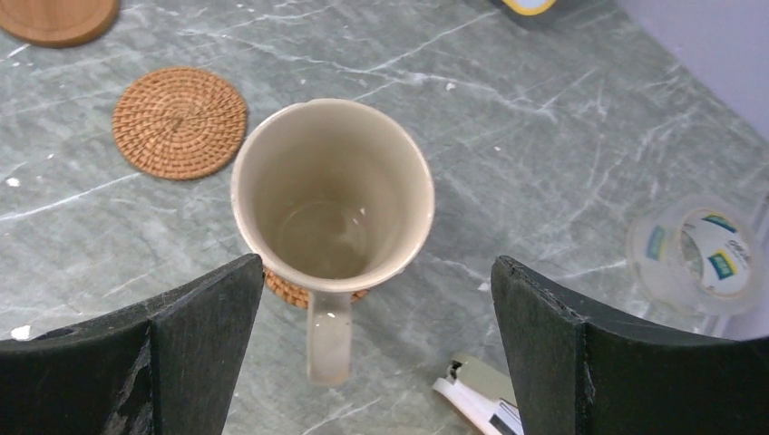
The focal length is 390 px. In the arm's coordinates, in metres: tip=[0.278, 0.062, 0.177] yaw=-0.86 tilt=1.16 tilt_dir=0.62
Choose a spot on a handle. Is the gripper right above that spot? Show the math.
Handle: at (329, 317)
Where the gripper would land: (365, 274)
Gap right in the picture ~ -0.014 m
Gap up in the picture ~ -0.019 m
Picture right, in the arm's axes = (cos(yaw), sin(yaw)) = (cos(-0.86), sin(-0.86)) = (0.652, -0.758)
Picture up, in the arm's axes = (-sin(yaw), cos(yaw)) = (0.758, 0.652)
Move = gap right * picture right + gap up * picture up = -0.014 * (0.652, -0.758) + (-0.019) * (0.758, 0.652) = (-0.024, -0.002) m
Goal = tip + move = (0.278, 0.062) + (-0.024, -0.002) = (0.254, 0.060) m
Distance to move = sqrt((-0.024)**2 + (-0.002)**2) = 0.024 m
Lined up (within 0.02 m)? 0.024 >= 0.02, so no
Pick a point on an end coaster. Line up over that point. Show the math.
End coaster: at (180, 109)
Where the gripper would land: (365, 274)
Gap right in the picture ~ -0.133 m
Gap up in the picture ~ 0.145 m
Picture right, in the arm's axes = (cos(yaw), sin(yaw)) = (cos(-0.86), sin(-0.86)) = (0.652, -0.758)
Picture up, in the arm's axes = (-sin(yaw), cos(yaw)) = (0.758, 0.652)
Move = gap right * picture right + gap up * picture up = -0.133 * (0.652, -0.758) + 0.145 * (0.758, 0.652) = (0.023, 0.195) m
Goal = tip + move = (0.278, 0.062) + (0.023, 0.195) = (0.301, 0.257) m
Distance to move = sqrt(0.023**2 + 0.195**2) = 0.196 m
Lined up already (within 0.02 m)? 0.196 >= 0.02, so no
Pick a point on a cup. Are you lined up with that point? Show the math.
Cup: at (335, 190)
Where the gripper would land: (365, 274)
Gap right in the picture ~ -0.008 m
Gap up in the picture ~ 0.073 m
Picture right, in the arm's axes = (cos(yaw), sin(yaw)) = (cos(-0.86), sin(-0.86)) = (0.652, -0.758)
Picture up, in the arm's axes = (-sin(yaw), cos(yaw)) = (0.758, 0.652)
Move = gap right * picture right + gap up * picture up = -0.008 * (0.652, -0.758) + 0.073 * (0.758, 0.652) = (0.050, 0.054) m
Goal = tip + move = (0.278, 0.062) + (0.050, 0.054) = (0.328, 0.116) m
Distance to move = sqrt(0.050**2 + 0.054**2) = 0.074 m
Lined up (within 0.02 m)? 0.074 >= 0.02, so no
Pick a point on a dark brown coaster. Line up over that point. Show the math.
Dark brown coaster: at (54, 23)
Where the gripper would land: (365, 274)
Gap right in the picture ~ -0.232 m
Gap up in the picture ~ 0.207 m
Picture right, in the arm's axes = (cos(yaw), sin(yaw)) = (cos(-0.86), sin(-0.86)) = (0.652, -0.758)
Picture up, in the arm's axes = (-sin(yaw), cos(yaw)) = (0.758, 0.652)
Move = gap right * picture right + gap up * picture up = -0.232 * (0.652, -0.758) + 0.207 * (0.758, 0.652) = (0.006, 0.311) m
Goal = tip + move = (0.278, 0.062) + (0.006, 0.311) = (0.284, 0.373) m
Distance to move = sqrt(0.006**2 + 0.311**2) = 0.311 m
Lined up already (within 0.02 m)? 0.311 >= 0.02, so no
